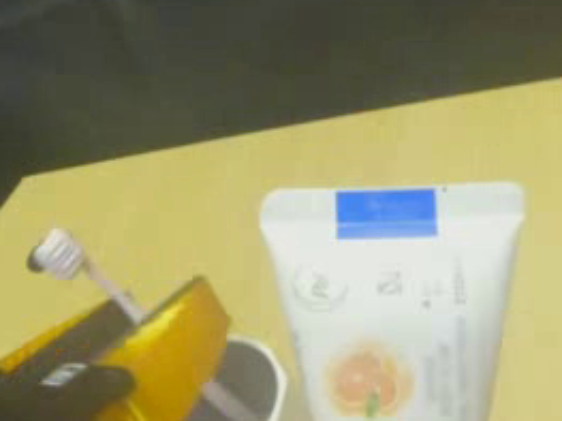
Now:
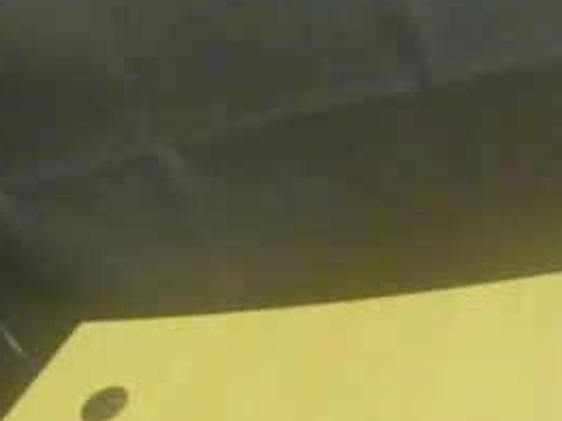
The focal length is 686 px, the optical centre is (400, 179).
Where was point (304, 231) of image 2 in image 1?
[248, 65]
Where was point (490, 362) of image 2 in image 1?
[441, 168]
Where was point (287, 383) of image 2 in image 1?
[239, 203]
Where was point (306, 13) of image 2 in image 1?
out of view
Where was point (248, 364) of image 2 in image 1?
[199, 191]
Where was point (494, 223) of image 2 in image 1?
[438, 48]
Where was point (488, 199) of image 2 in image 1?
[431, 24]
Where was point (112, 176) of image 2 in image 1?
[55, 24]
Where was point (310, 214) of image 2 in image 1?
[255, 47]
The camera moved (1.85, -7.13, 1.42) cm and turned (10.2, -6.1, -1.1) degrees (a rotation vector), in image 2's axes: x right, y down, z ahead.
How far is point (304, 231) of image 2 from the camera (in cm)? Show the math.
In image 1: (248, 65)
Lens distortion: too large to triangulate
Depth by eye: about 70.2 cm
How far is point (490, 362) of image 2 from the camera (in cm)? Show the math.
In image 1: (441, 168)
Lens distortion: too large to triangulate
Depth by eye: about 49.9 cm
